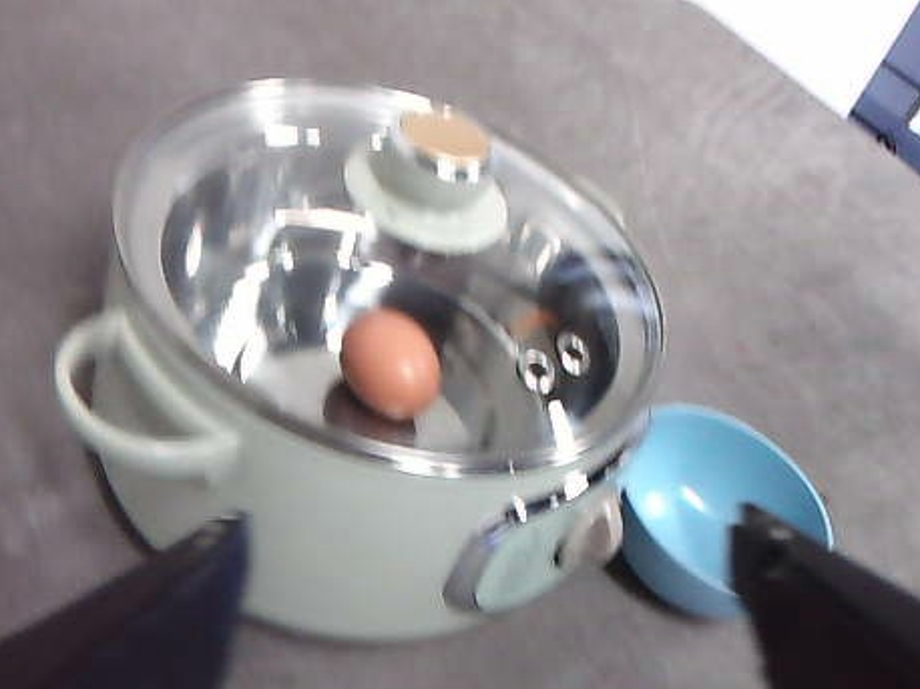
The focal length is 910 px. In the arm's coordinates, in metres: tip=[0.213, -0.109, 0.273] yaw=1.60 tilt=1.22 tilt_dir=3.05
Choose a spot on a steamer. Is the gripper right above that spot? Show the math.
Steamer: pixel (338, 535)
Going straight down, the gripper lands: below the image
Gap right in the image ≈ -0.006 m
Gap up in the image ≈ 0.126 m
Image right, in the arm's axes = (cos(yaw), sin(yaw)) = (cos(1.60), sin(1.60)) = (-0.029, 1.000)
Image up, in the arm's axes = (-sin(yaw), cos(yaw)) = (-1.000, -0.029)
Move = gap right × image right + gap up × image up = -0.006 × (-0.029, 1.000) + 0.126 × (-1.000, -0.029) = (-0.126, -0.010) m
New position = tip + move = (0.213, -0.109) + (-0.126, -0.010) = (0.087, -0.119) m
Length of the move = √((-0.126)² + (-0.010)²) = 0.126 m
Lined up (within 0.02 m)? 0.126 ≥ 0.02, so no
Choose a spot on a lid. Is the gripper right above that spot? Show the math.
Lid: pixel (280, 213)
Going straight down, the gripper lands: below the image
Gap right in the image ≈ -0.059 m
Gap up in the image ≈ 0.309 m
Image right, in the arm's axes = (cos(yaw), sin(yaw)) = (cos(1.60), sin(1.60)) = (-0.029, 1.000)
Image up, in the arm's axes = (-sin(yaw), cos(yaw)) = (-1.000, -0.029)
Move = gap right × image right + gap up × image up = -0.059 × (-0.029, 1.000) + 0.309 × (-1.000, -0.029) = (-0.307, -0.068) m
New position = tip + move = (0.213, -0.109) + (-0.307, -0.068) = (-0.094, -0.177) m
Length of the move = √((-0.307)² + (-0.068)²) = 0.314 m
Lined up (within 0.02 m)? 0.314 ≥ 0.02, so no
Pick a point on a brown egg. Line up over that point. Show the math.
Brown egg: pixel (392, 364)
Going straight down, the gripper lands: below the image
Gap right in the image ≈ 0.009 m
Gap up in the image ≈ 0.243 m
Image right, in the arm's axes = (cos(yaw), sin(yaw)) = (cos(1.60), sin(1.60)) = (-0.029, 1.000)
Image up, in the arm's axes = (-sin(yaw), cos(yaw)) = (-1.000, -0.029)
Move = gap right × image right + gap up × image up = 0.009 × (-0.029, 1.000) + 0.243 × (-1.000, -0.029) = (-0.243, 0.002) m
New position = tip + move = (0.213, -0.109) + (-0.243, 0.002) = (-0.030, -0.107) m
Length of the move = √((-0.243)² + 0.002²) = 0.243 m
Lined up to begin with (within 0.02 m)? 0.243 ≥ 0.02, so no
